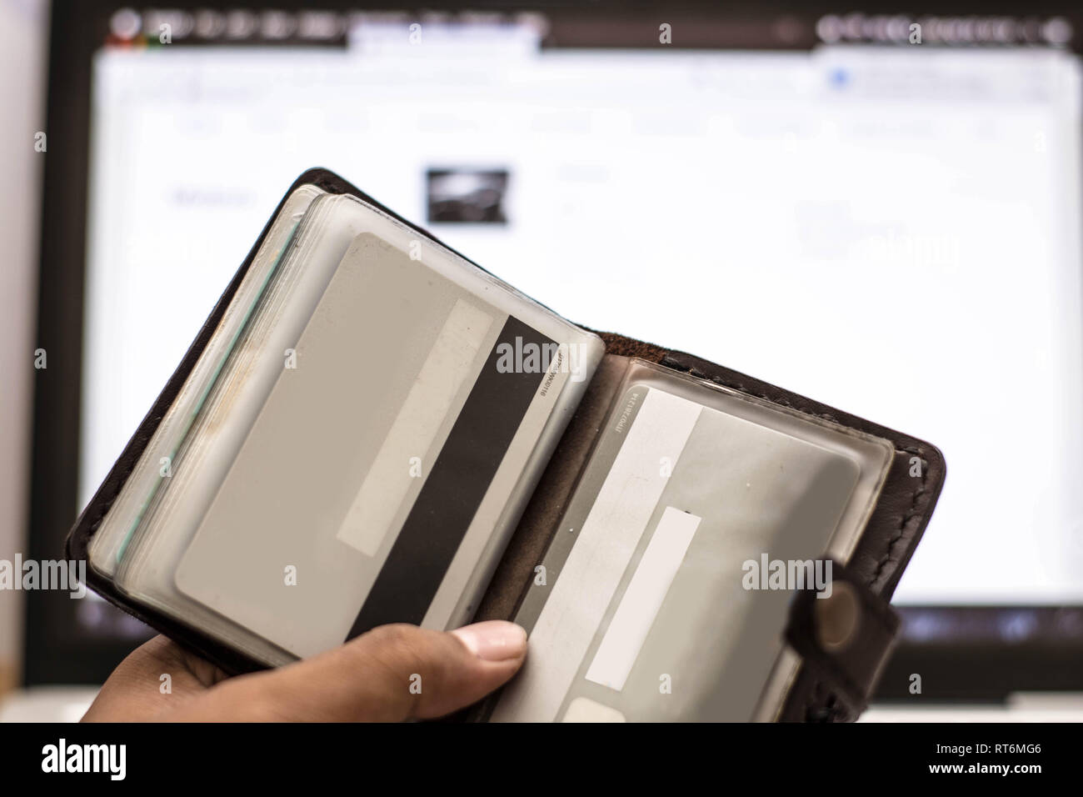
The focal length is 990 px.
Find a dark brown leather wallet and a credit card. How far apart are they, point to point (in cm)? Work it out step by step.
Dark brown leather wallet: pixel (652, 566), depth ≈ 20.8 cm
Credit card: pixel (383, 458), depth ≈ 20.9 cm
Offset in the image plane ≈ 6.1 cm
Depth offset = 20.9 − 20.8 = 0.1 cm
Distance = √(offset in the image plane² + depth offset²) = √(6.1² + 0.1²) = 6.1 cm
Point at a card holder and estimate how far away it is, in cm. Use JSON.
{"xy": [555, 488], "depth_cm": 22.4}
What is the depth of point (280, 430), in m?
0.206
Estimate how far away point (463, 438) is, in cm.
21.3
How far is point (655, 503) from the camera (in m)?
0.213
